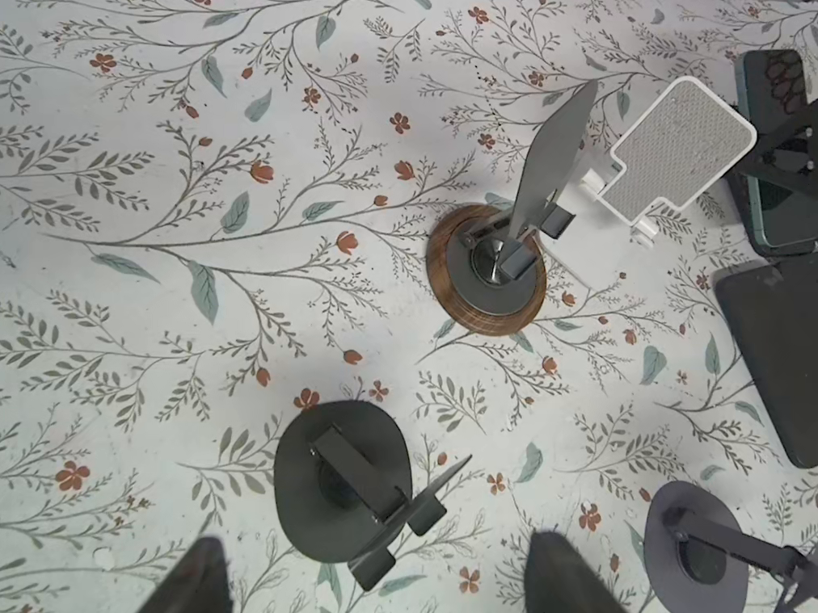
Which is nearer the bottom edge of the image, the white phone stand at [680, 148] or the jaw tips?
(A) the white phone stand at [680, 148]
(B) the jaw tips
B
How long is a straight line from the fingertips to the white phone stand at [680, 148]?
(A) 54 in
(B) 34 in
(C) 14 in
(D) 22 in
C
